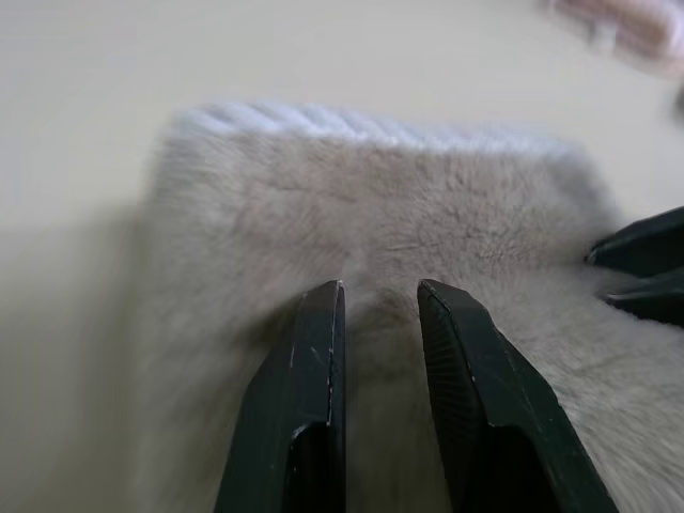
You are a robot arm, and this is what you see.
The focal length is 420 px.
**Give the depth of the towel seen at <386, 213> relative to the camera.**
roughly 114 millimeters

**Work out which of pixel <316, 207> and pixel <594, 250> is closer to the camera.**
pixel <316, 207>

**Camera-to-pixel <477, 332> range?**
roughly 72 millimeters

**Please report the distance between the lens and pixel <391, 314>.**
roughly 101 millimeters

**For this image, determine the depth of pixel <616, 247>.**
roughly 124 millimeters

